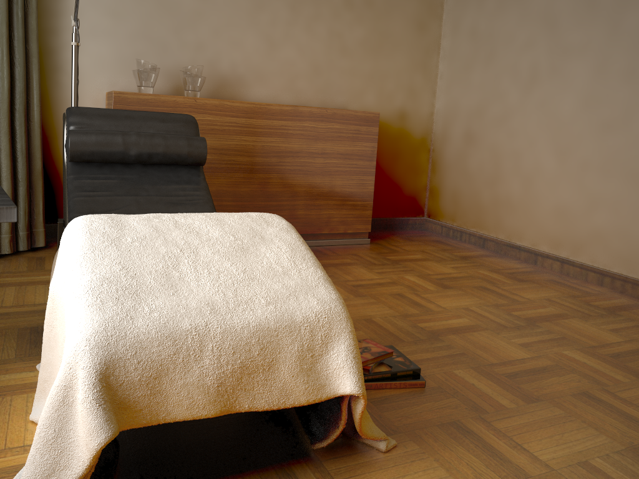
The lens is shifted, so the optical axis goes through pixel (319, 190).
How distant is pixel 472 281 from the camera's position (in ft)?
9.80

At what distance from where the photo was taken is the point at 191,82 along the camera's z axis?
321 centimetres

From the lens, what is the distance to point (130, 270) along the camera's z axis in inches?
48.4

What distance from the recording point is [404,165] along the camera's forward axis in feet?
14.2

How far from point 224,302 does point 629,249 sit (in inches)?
99.5

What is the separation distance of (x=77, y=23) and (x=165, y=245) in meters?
1.70

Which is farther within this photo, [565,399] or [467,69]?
[467,69]

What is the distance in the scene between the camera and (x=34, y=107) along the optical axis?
2956mm

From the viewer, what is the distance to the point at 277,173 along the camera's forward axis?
11.2ft

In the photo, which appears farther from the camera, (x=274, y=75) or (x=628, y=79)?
(x=274, y=75)

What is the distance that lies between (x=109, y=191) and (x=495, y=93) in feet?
8.86

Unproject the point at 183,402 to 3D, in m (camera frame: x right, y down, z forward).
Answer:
(-0.27, 0.42, 1.09)

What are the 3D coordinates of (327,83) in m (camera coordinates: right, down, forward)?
(0.06, -0.76, 3.96)

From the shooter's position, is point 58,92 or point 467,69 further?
point 467,69

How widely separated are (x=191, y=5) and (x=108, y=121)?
1387 mm

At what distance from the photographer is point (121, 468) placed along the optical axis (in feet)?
4.03

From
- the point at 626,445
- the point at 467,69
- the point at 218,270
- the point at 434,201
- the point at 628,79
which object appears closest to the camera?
the point at 218,270

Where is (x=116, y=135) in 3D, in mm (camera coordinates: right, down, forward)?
(-836, -223, 2269)

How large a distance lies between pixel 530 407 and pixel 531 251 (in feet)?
6.68

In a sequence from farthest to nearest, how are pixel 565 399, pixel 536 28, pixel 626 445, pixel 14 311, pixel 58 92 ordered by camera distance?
pixel 536 28 > pixel 58 92 > pixel 14 311 > pixel 565 399 > pixel 626 445

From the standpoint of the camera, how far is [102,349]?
3.43ft

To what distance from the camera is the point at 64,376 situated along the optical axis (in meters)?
1.05

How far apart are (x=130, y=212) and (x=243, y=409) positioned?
120cm
